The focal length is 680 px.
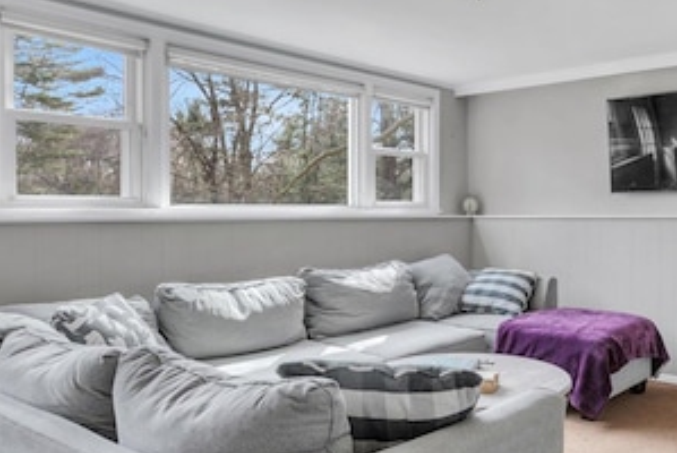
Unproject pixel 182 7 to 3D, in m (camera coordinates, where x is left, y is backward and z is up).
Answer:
(0.74, -3.59, 1.08)

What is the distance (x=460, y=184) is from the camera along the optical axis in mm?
5489

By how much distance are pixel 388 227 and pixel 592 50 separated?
180 cm

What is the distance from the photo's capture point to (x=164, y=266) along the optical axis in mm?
3667

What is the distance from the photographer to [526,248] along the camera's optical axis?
4.96 m

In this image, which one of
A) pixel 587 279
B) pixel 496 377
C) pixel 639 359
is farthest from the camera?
pixel 587 279

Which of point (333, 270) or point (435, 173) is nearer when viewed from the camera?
point (333, 270)

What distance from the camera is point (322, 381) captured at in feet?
4.28

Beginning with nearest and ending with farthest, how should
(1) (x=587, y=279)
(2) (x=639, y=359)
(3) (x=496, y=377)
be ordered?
(3) (x=496, y=377), (2) (x=639, y=359), (1) (x=587, y=279)

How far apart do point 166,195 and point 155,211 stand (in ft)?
0.37

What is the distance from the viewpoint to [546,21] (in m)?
3.52

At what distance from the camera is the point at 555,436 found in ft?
5.30

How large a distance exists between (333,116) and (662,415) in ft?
9.32

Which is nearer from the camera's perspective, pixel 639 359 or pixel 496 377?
pixel 496 377

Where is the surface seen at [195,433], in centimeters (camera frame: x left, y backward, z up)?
(24, -128, -37)

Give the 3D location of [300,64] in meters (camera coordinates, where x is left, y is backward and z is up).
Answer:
(0.21, -4.41, 1.01)

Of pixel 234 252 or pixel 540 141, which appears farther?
pixel 540 141

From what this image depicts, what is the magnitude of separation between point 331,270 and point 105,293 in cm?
130

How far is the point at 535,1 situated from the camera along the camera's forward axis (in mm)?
3206

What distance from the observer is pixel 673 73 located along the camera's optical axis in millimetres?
4128

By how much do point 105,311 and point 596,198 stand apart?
328 cm

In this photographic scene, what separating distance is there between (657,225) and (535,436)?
3.09 meters

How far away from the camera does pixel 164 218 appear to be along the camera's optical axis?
12.1 ft
